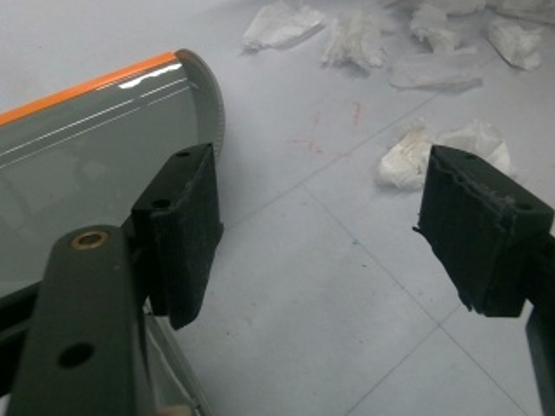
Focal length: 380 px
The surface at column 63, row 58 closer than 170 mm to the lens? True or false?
false
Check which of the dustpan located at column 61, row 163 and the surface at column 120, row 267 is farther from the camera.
dustpan located at column 61, row 163
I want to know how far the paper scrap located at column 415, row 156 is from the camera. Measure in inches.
7.6
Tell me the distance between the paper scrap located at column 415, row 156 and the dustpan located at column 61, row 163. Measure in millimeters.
188
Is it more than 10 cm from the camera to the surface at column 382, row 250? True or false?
true
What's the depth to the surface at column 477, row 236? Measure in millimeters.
83
